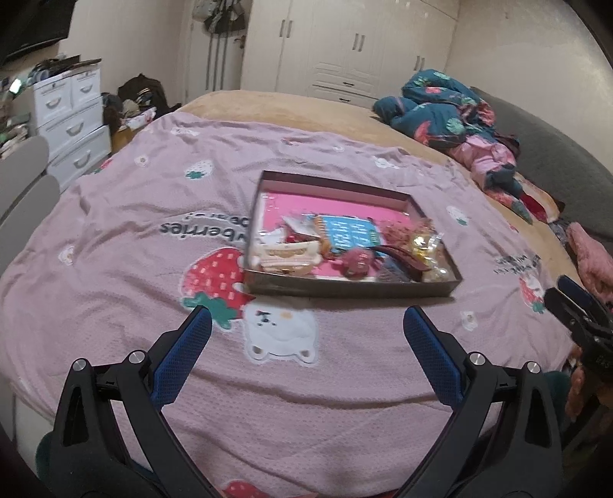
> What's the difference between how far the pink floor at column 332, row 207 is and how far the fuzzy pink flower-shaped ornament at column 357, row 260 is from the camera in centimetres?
12.5cm, approximately.
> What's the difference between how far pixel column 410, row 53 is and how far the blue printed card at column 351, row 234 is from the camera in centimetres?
152.4cm, approximately.
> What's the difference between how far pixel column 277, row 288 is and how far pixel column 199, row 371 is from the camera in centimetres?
7.9cm, approximately.
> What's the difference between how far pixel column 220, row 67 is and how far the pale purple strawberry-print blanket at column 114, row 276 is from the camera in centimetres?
211.5cm, approximately.
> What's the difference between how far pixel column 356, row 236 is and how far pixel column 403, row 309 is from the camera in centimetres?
9.1cm, approximately.
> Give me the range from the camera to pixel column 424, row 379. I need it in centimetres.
The depth is 20.6cm.
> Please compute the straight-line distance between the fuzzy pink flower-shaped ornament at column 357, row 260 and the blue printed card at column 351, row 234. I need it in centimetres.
The distance is about 8.1cm.
